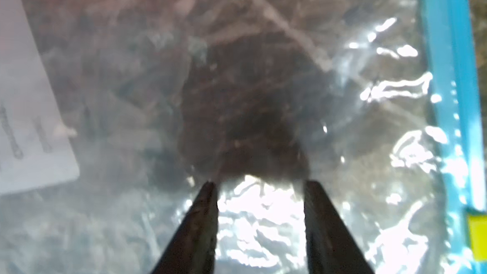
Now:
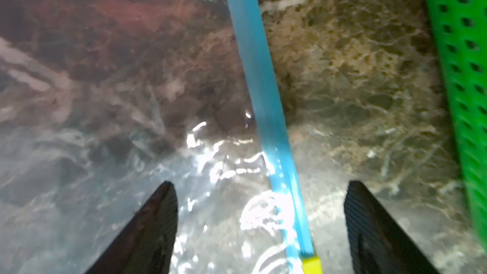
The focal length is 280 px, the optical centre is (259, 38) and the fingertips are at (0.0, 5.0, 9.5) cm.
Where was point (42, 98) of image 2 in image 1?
out of view
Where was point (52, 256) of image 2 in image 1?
[171, 166]
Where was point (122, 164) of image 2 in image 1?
[250, 71]
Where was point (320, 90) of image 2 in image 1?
out of view
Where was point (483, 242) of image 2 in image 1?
out of view
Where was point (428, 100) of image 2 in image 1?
out of view
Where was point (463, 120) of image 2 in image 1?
out of view
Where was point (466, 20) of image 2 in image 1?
out of view
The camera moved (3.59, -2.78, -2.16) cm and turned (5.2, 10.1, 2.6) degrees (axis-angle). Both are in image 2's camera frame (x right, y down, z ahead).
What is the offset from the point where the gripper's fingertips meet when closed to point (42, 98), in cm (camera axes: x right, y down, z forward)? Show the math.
Match in image 1: out of view, so can't triangulate
Depth ≈ 10.6 cm
Right of the camera = (x - centre x) × depth / focal length = (42 - 259) × 10.6 / 280 = -8.2 cm
Down from the camera = (y - centre y) × depth / focal length = (98 - 38) × 10.6 / 280 = 2.3 cm
Offset = (right, down, depth) - fingertips = (-8.2, 2.3, 10.6) - (0.0, 5.0, 9.5) = (-8.2, -2.7, 1.1) cm
Between the fingers? no
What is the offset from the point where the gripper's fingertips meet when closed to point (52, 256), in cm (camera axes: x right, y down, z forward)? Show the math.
Match in image 1: (171, 166)
Lens distortion: small
Corrected for the turn = (171, 166) rotated by (-5.2, -10.1, -2.6) degrees = (114, 215)
Parallax in x = 114 - 52 = 62 px
Pixels from centre = 114 - 259 = -145 px
Depth = (focal length × move right - pixels from centre × move ahead) / parallax = (280 × 3.59 - (-145) × (-2.16)) / 62 = (1005.2 - 313.2) / 62 = 692 / 62 = 11.2 cm
Right of the camera ≈ -8.3 cm
Down from the camera ≈ 8.2 cm
Offset = (right, down, depth) - fingertips = (-8.3, 8.2, 11.2) - (0.0, 5.0, 9.5) = (-8.3, 3.2, 1.7) cm
Between the fingers? no
